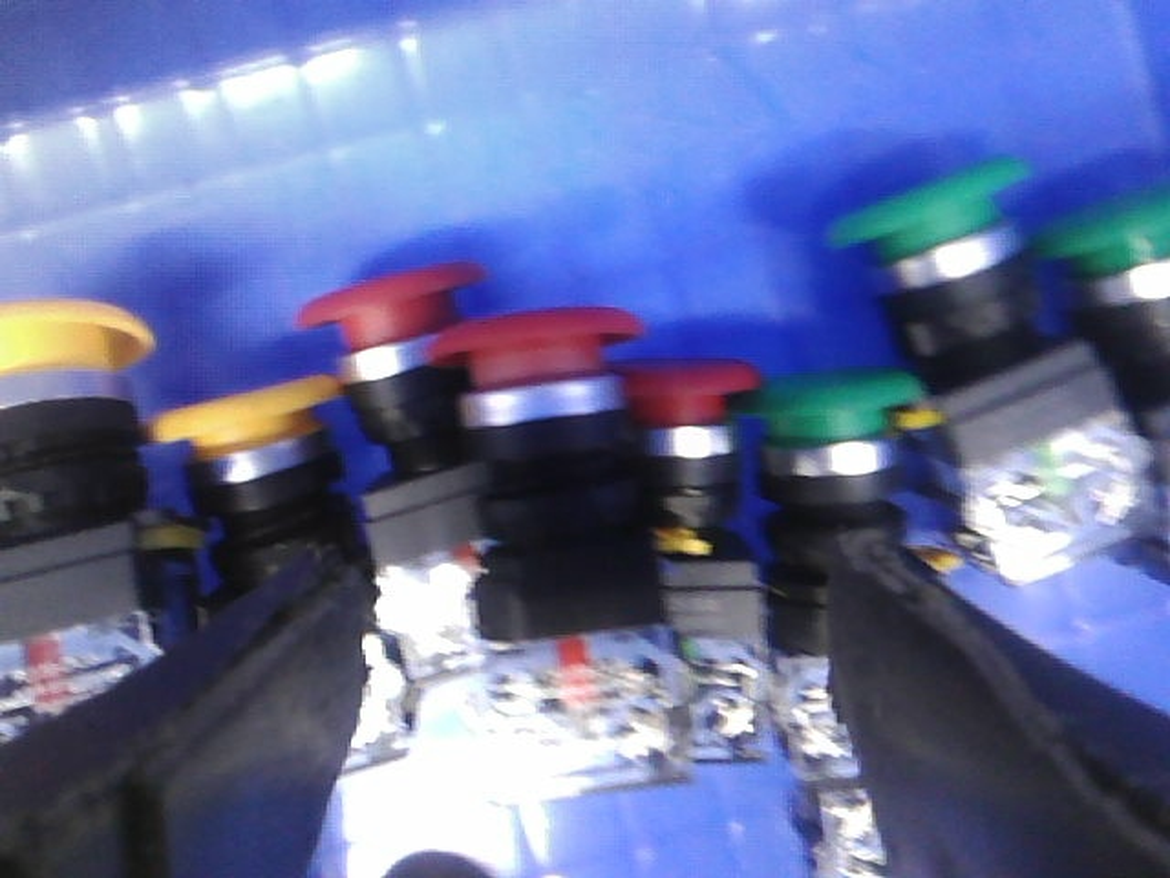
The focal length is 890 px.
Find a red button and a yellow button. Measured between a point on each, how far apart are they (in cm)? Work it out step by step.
Red button: at (404, 306), depth ~ 16.7 cm
Yellow button: at (253, 419), depth ~ 16.5 cm
Difference in the image plane ~ 3.5 cm
Depth difference = 16.7 - 16.5 = 0.2 cm
Straight-line distance = sqrt(difference in the image plane**2 + depth difference**2) = sqrt(3.5**2 + 0.2**2) = 3.5 cm
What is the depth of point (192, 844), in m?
0.072
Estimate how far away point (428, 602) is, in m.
0.172
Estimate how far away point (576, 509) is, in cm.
15.1
